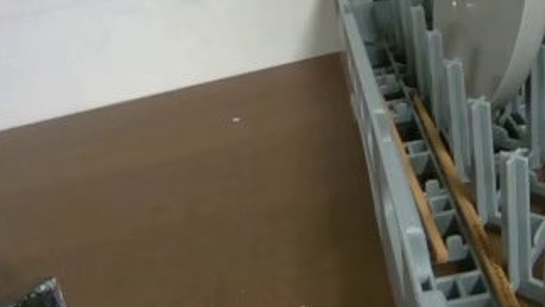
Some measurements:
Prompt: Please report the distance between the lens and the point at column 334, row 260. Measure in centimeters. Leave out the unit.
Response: 35.4

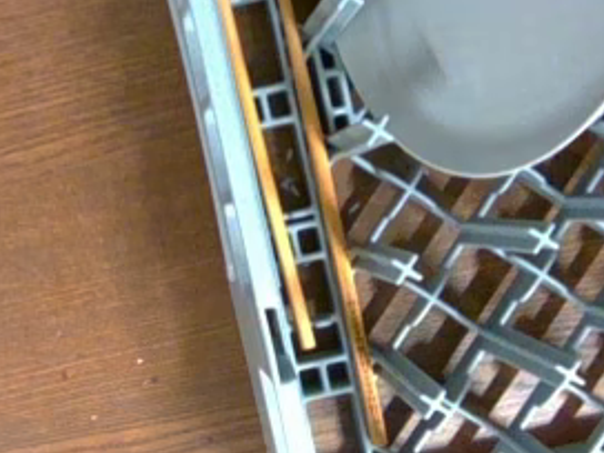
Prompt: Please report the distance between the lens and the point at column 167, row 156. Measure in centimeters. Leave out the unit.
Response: 36.5

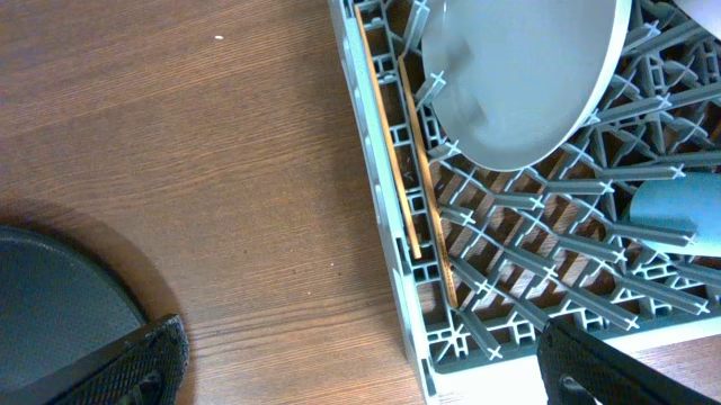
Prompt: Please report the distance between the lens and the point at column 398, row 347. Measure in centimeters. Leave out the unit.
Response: 37.6

